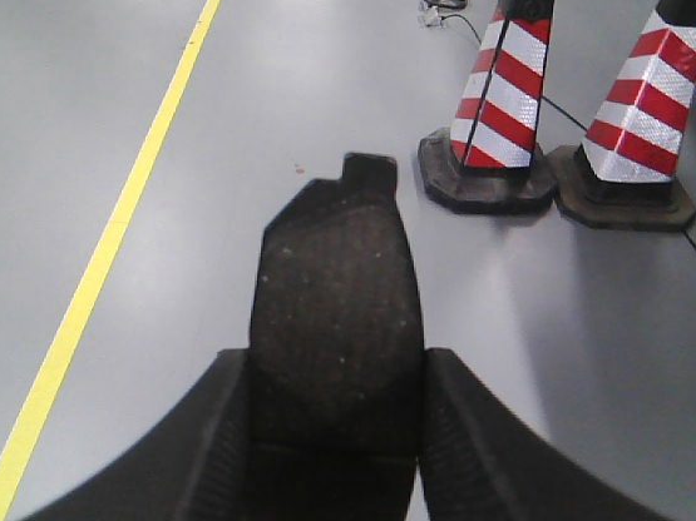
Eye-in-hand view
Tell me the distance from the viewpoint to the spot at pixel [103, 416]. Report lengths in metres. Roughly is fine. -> 1.2 m
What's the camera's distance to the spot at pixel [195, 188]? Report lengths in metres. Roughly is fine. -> 1.7 m
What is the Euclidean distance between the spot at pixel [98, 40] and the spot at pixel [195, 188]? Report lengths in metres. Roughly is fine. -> 1.1 m
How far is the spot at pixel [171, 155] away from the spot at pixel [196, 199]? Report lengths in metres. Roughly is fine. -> 0.2 m
